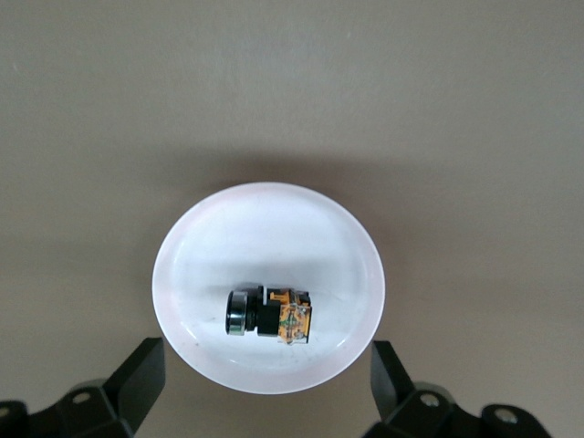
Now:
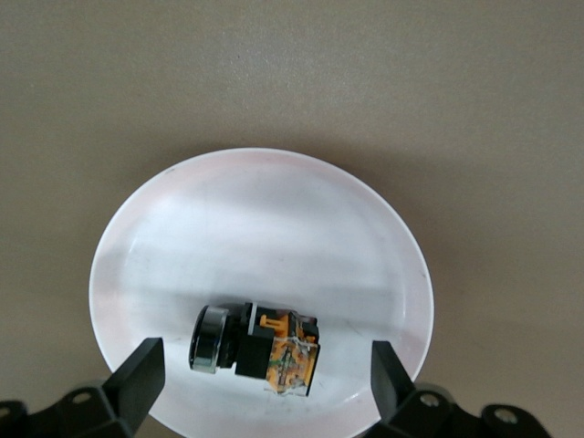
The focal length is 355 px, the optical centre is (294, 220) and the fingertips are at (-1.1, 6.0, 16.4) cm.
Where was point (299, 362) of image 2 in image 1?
[299, 320]
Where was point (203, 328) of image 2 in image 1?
[232, 305]
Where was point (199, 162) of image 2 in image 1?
[218, 196]
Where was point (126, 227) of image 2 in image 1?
[173, 244]
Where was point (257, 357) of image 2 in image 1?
[271, 320]
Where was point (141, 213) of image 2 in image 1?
[181, 234]
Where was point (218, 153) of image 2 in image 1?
[230, 189]
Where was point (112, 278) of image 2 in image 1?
[165, 280]
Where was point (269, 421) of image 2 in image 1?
[283, 369]
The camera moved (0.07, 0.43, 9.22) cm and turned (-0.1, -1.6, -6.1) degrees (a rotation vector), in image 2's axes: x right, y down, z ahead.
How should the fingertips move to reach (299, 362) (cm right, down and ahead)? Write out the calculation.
Match in image 1: (299, 320)
Lens distortion: small
Without the rotation = (299, 320) rotated by (0.1, 1.6, 6.1) degrees = (298, 320)
Shift in y = 320 - 362 = -42 px
Pixels from centre = 320 - 220 = 100 px
Depth = (focal length * move down - pixels from centre * move ahead) / shift = (355 * 0.43 - 100 * 9.22) / (-42) = (152.65 - 922) / (-42) = -769.35 / (-42) = 18.3 cm
Right of the camera = (x - centre x) * depth / focal length = (299 - 294) * 18.3 / 355 = 0.3 cm
Down from the camera = (y - centre y) * depth / focal length = (362 - 220) * 18.3 / 355 = 7.3 cm
Offset = (right, down, depth) - fingertips = (0.3, 7.3, 18.3) - (-1.1, 6.0, 16.4) = (1.4, 1.3, 1.9) cm
Would closing now pinch that exact spot? no
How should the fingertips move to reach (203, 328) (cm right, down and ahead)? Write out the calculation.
Match in image 1: (232, 305)
Lens distortion: small
Without the rotation = (232, 305) rotated by (0.1, 1.6, 6.1) degrees = (234, 297)
Shift in x = 234 - 203 = 31 px
Pixels from centre = 234 - 294 = -60 px
Depth = (focal length * move right - pixels from centre * move ahead) / shift = (355 * 0.07 - (-60) * 9.22) / 31 = (24.85 - (-553.2)) / 31 = 578.05 / 31 = 18.6 cm
Right of the camera = (x - centre x) * depth / focal length = (203 - 294) * 18.6 / 355 = -4.8 cm
Down from the camera = (y - centre y) * depth / focal length = (328 - 220) * 18.6 / 355 = 5.7 cm
Offset = (right, down, depth) - fingertips = (-4.8, 5.7, 18.6) - (-1.1, 6.0, 16.4) = (-3.7, -0.3, 2.2) cm
Would closing now pinch that exact spot? no
